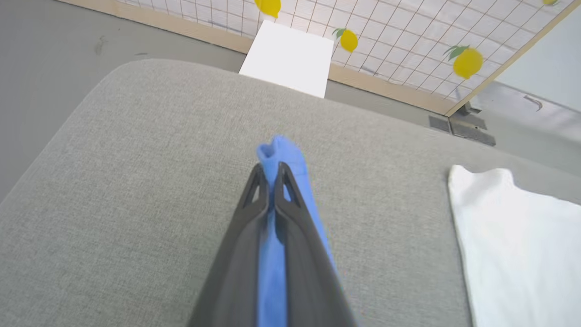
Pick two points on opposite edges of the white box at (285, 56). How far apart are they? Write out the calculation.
Actual size ≈ 22.2 cm
Edge pixels: (251, 46), (329, 69)
Size in the image = √((329 - 251)² + (69 - 46)²) = 81 px
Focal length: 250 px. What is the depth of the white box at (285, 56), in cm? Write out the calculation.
Depth = focal length · actual size / size in the image = 250 · 22.2 / 81 = 68.5 cm
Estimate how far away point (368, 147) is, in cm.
28.3
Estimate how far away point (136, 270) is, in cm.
19.7
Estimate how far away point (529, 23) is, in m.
0.556
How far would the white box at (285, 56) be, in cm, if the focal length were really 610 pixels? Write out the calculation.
Depth = focal length · actual size / size in the image = 610 · 22.2 / 81 = 167.2 cm
